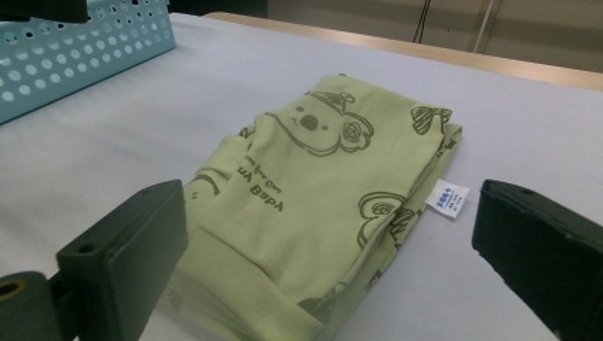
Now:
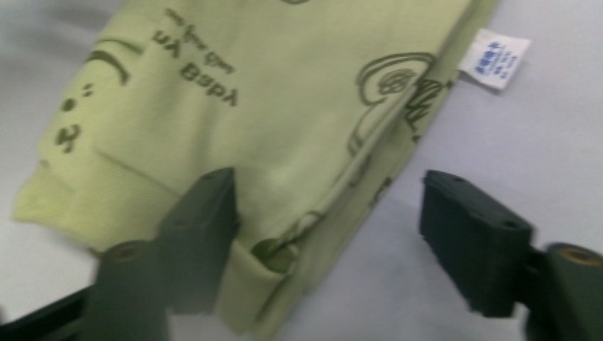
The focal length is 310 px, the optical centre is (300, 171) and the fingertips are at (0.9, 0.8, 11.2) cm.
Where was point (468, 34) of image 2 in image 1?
[431, 182]
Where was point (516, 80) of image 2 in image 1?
[464, 212]
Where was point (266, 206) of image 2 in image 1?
[308, 274]
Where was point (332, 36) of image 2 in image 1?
[342, 177]
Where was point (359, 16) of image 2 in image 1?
[359, 167]
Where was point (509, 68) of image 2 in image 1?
[458, 205]
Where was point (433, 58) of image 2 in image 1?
[404, 199]
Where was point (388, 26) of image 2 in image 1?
[377, 173]
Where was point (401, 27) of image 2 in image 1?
[385, 174]
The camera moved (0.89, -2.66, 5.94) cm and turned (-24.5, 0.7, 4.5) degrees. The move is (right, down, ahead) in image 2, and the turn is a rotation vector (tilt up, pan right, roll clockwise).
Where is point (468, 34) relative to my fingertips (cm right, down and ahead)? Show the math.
Match in image 1: (431, 182)
Lens distortion: small
With the camera's turn undone = (431, 182) rotated by (24.5, -0.7, -4.5) degrees = (433, 32)
Shift in x = 433 - 468 = -35 px
Pixels from centre = 433 - 300 = 133 px
Depth = (focal length · move right - pixels from centre · move ahead) / shift = (310 · 0.89 - 133 · 5.94) / (-35) = (275.9 - 790.02) / (-35) = -514.12 / (-35) = 14.7 cm
Right of the camera ≈ 8.1 cm
Down from the camera ≈ -6.6 cm
From the fingertips = (right, down, depth) - fingertips = (8.1, -6.6, 14.7) - (0.9, 0.8, 11.2) = (7.2, -7.4, 3.5) cm
Is that point where the fingertips would close? no
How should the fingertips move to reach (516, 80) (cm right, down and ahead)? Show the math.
Match in image 1: (464, 212)
Lens distortion: small
With the camera's turn undone = (464, 212) rotated by (24.5, -0.7, -4.5) degrees = (464, 63)
Shift in x = 464 - 516 = -52 px
Pixels from centre = 464 - 300 = 164 px
Depth = (focal length · move right - pixels from centre · move ahead) / shift = (310 · 0.89 - 164 · 5.94) / (-52) = (275.9 - 974.16) / (-52) = -698.26 / (-52) = 13.4 cm
Right of the camera ≈ 9.5 cm
Down from the camera ≈ -4.0 cm
From the fingertips = (right, down, depth) - fingertips = (9.5, -4.0, 13.4) - (0.9, 0.8, 11.2) = (8.6, -4.8, 2.2) cm
Is that point where the fingertips would close? no
